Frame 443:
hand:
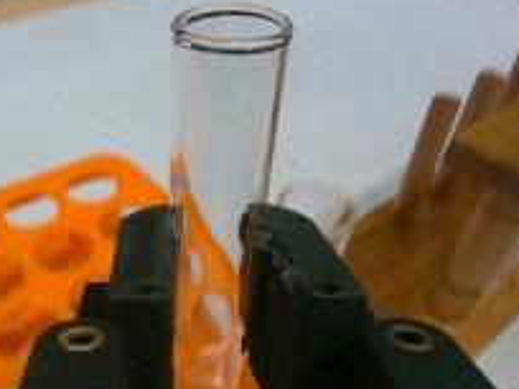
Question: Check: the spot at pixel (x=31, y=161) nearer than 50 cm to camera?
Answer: Yes.

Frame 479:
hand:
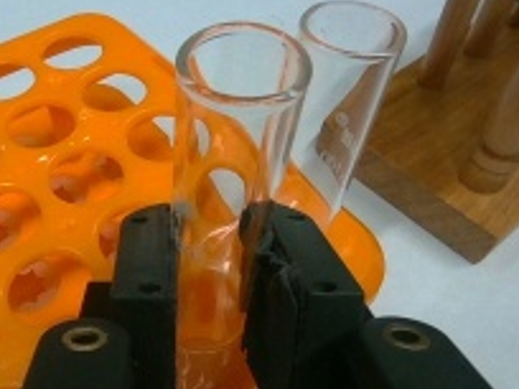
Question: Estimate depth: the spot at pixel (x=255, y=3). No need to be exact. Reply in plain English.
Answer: About 27 cm from the camera.

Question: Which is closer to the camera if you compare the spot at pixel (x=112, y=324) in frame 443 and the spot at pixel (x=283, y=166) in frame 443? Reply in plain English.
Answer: The spot at pixel (x=112, y=324) in frame 443 is nearer the lens.

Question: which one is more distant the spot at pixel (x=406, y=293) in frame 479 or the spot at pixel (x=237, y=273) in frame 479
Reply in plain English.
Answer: The spot at pixel (x=406, y=293) in frame 479, by depth.

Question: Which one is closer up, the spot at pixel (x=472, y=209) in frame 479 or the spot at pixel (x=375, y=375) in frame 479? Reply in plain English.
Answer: The spot at pixel (x=375, y=375) in frame 479 is the nearer one.

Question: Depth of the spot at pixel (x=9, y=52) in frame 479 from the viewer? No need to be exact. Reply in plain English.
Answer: Depth: 16 cm.

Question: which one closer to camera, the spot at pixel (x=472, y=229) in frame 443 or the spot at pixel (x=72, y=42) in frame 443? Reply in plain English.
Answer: Closer: the spot at pixel (x=472, y=229) in frame 443

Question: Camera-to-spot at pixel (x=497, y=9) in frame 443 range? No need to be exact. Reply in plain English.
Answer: The depth is 51 cm.

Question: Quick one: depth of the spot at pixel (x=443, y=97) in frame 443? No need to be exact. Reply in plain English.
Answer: Around 21 cm.

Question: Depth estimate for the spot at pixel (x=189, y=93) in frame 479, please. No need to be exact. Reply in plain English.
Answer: Its depth is about 7 cm.

